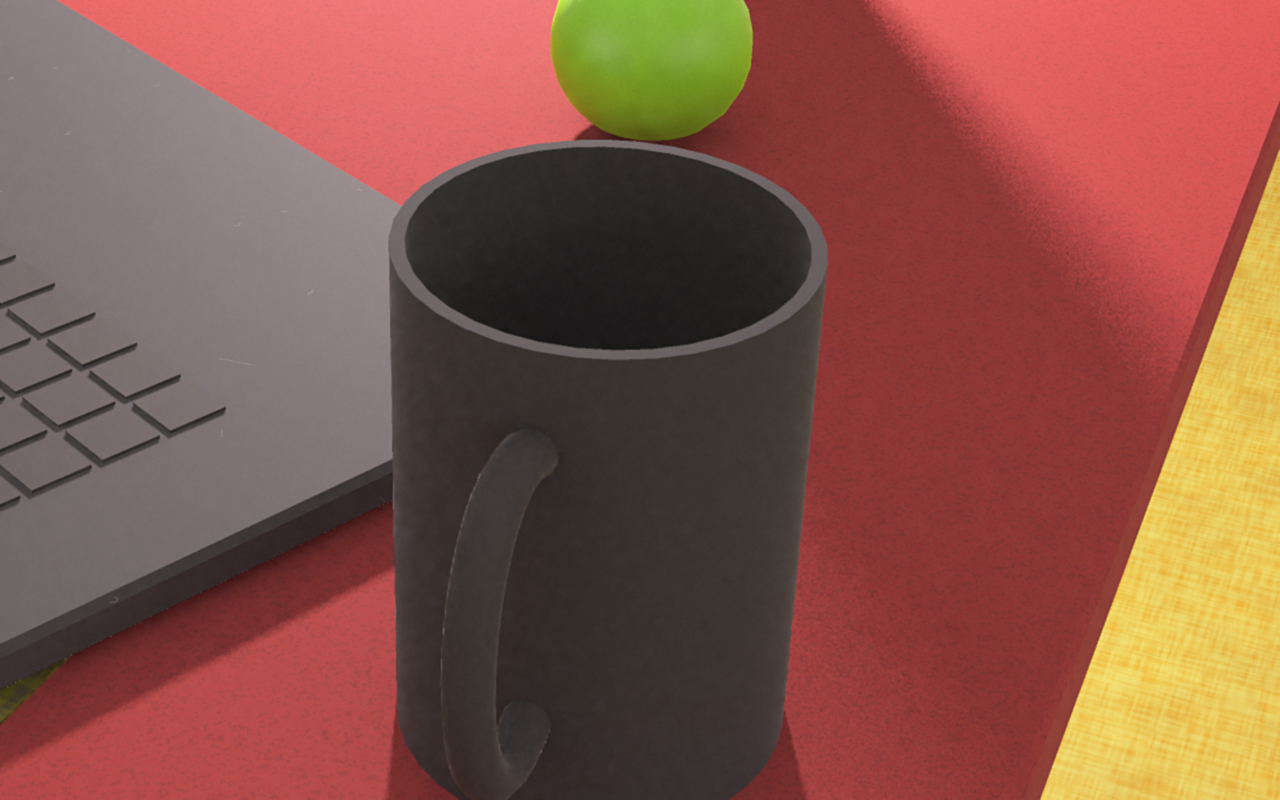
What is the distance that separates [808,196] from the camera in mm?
717

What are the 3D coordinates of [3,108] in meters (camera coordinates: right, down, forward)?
(-0.188, -0.086, 0.714)

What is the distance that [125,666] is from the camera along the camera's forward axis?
526mm

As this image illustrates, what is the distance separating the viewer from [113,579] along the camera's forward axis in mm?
530

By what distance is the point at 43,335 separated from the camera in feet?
2.006

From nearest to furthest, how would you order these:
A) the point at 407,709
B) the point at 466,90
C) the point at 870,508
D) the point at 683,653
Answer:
the point at 683,653 < the point at 407,709 < the point at 870,508 < the point at 466,90

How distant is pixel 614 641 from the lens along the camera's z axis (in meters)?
0.461

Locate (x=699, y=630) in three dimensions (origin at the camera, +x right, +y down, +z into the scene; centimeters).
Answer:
(1.1, 4.4, 46.5)

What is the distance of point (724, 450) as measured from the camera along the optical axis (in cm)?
44.4

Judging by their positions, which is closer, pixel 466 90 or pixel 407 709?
pixel 407 709

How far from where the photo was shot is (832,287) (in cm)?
67.3

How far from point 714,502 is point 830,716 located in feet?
0.301

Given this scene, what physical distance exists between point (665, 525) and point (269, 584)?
139 millimetres

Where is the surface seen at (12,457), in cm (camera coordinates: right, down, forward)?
(-14.7, 1.3, 56.5)

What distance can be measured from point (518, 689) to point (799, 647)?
3.63 inches

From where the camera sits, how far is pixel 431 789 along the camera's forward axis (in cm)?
49.7

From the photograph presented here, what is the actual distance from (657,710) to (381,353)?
6.73 inches

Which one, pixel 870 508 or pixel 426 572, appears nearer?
pixel 426 572

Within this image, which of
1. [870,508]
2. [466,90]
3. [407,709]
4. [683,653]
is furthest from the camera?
[466,90]

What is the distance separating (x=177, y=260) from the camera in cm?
64.5

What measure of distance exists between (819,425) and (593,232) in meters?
0.132

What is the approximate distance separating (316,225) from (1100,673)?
941 millimetres
